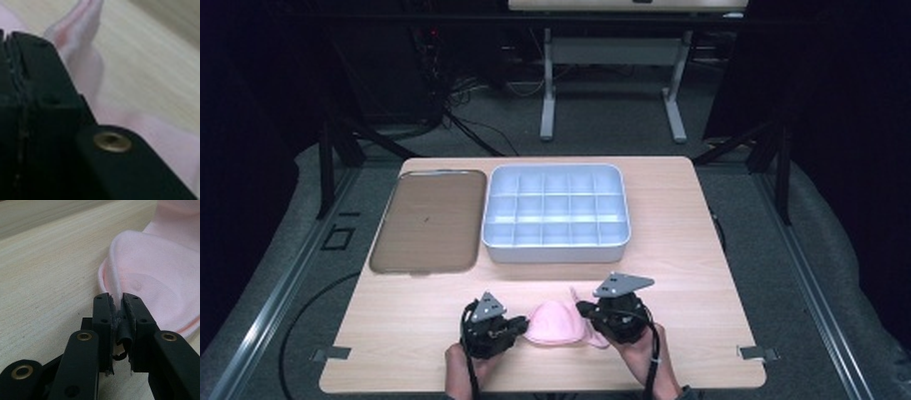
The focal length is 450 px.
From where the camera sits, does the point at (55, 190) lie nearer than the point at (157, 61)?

Yes.

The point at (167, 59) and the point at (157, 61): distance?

Approx. 5mm.

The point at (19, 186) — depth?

Approx. 80mm.

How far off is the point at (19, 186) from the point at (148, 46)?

Approx. 143mm.

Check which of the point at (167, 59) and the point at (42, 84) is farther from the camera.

The point at (167, 59).

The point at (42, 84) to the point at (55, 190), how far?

Approx. 18mm.

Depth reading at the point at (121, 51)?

Approx. 210mm.

